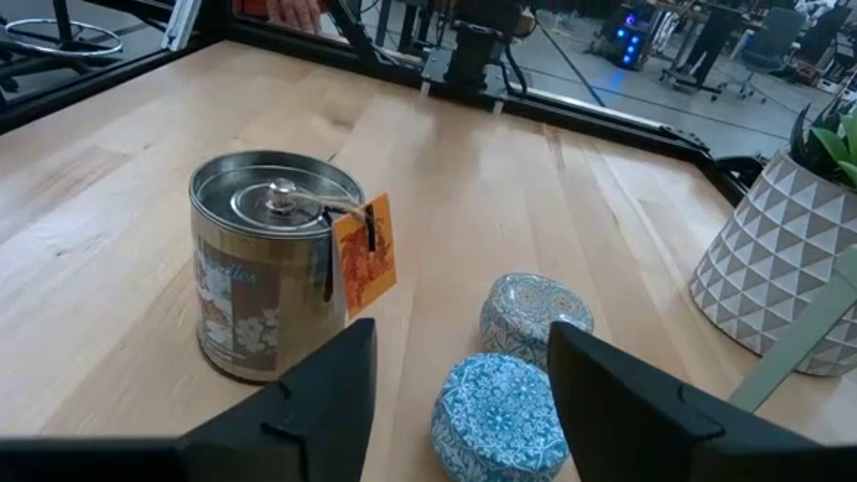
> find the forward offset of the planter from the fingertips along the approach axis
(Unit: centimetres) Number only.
20.5
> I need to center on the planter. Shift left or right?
right
